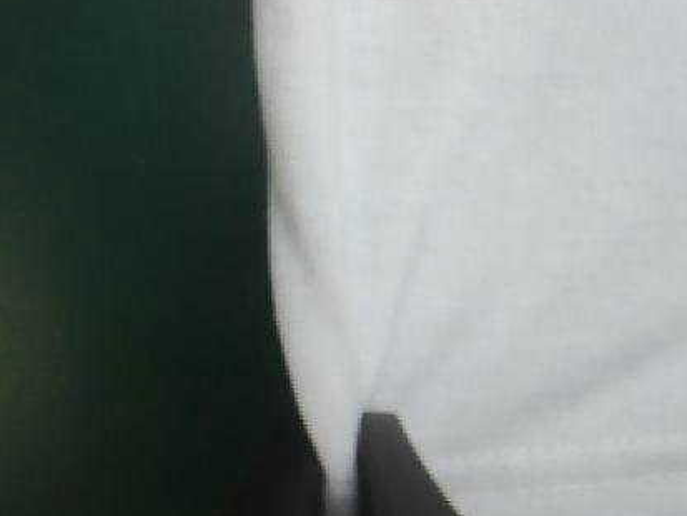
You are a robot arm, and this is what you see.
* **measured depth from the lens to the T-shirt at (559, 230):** 15.1 centimeters
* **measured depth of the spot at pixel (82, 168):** 15.0 centimeters
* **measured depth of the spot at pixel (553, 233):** 15.1 centimeters
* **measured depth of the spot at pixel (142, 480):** 15.6 centimeters
